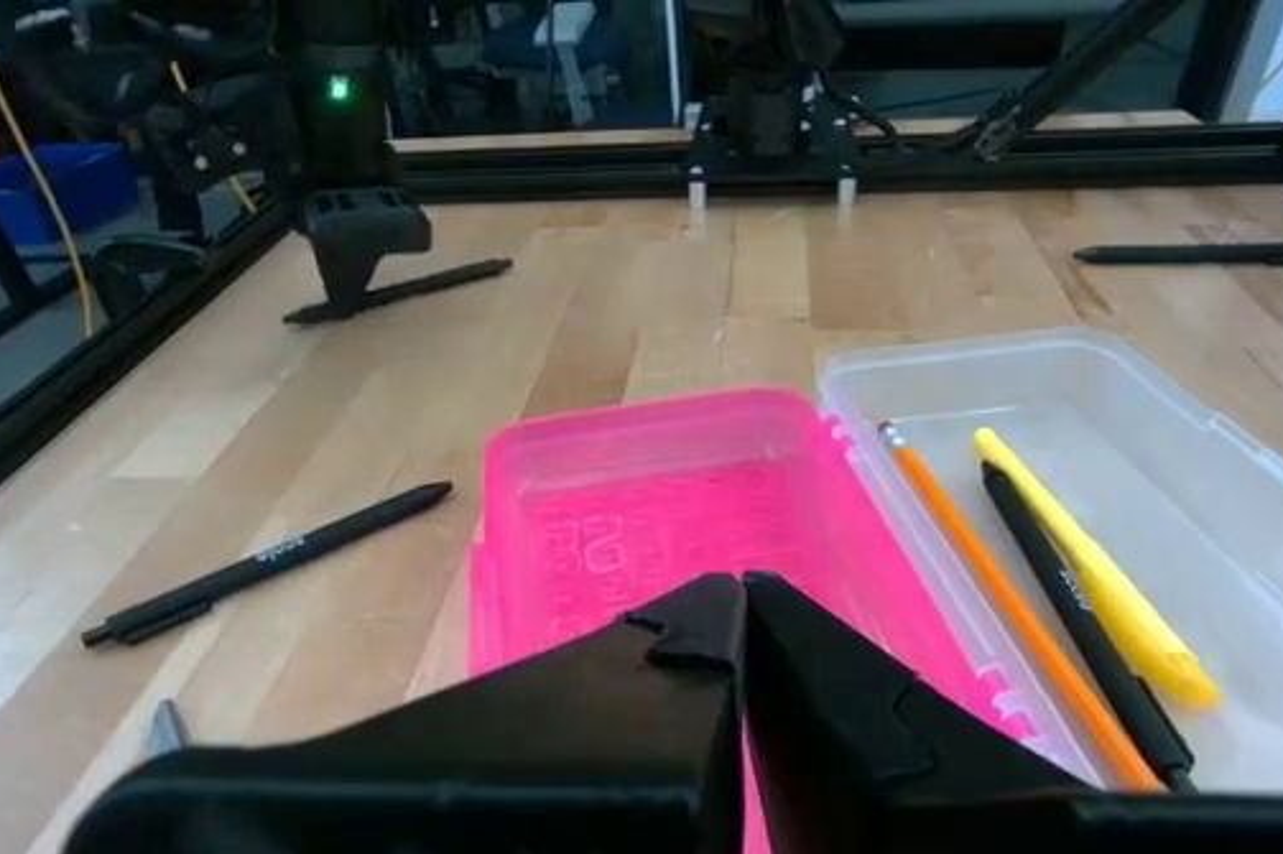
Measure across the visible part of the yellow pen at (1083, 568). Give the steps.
True span: about 12.6 cm
Opposite edges: (974, 443), (1205, 708)
Span in pixels = sqrt((1205 - 974)^2 + (708 - 443)^2) = 352 px
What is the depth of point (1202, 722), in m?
0.242
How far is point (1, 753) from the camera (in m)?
0.264
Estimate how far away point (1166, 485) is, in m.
0.318
